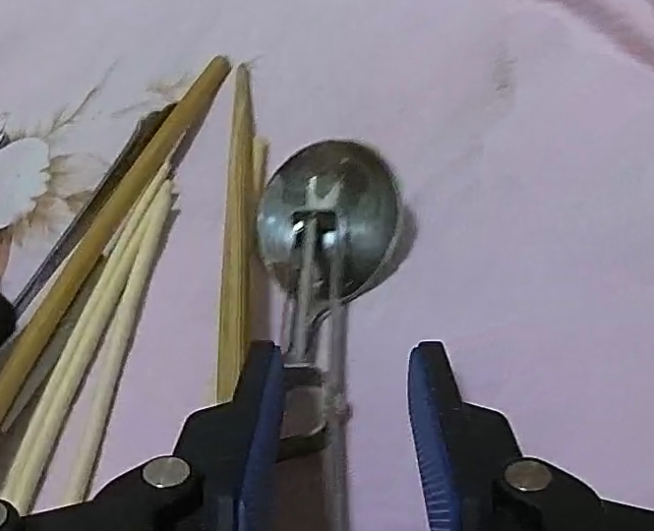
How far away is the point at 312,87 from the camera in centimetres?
21.6

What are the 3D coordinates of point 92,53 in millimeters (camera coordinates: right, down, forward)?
(-113, -99, 263)

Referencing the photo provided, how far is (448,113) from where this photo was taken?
19.1 cm

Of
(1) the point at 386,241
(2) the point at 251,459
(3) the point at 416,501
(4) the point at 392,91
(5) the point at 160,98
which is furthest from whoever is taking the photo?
(5) the point at 160,98

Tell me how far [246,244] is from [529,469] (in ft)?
0.357

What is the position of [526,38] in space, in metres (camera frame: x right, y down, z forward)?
(0.074, -0.083, 0.204)

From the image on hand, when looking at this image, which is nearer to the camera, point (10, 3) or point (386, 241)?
point (386, 241)

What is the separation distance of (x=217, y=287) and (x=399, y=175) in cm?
6.3

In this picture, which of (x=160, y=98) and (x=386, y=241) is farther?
(x=160, y=98)

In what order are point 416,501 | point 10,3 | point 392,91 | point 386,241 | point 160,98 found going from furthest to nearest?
point 10,3 > point 160,98 > point 392,91 > point 386,241 > point 416,501

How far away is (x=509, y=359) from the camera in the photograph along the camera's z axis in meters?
0.137

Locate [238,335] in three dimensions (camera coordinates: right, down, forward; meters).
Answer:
(-0.022, 0.018, 0.151)

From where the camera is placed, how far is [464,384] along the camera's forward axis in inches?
5.34

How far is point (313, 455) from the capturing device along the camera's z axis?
0.133 metres

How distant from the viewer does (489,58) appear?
7.95 inches

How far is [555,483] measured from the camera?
0.260 ft

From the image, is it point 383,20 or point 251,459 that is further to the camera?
point 383,20

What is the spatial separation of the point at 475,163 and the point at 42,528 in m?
0.149

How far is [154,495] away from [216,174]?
0.450ft

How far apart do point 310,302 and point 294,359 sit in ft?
0.052

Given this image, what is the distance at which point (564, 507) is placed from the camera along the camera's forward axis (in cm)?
7.4

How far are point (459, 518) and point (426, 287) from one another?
0.271 feet

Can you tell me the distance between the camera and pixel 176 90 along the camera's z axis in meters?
0.232
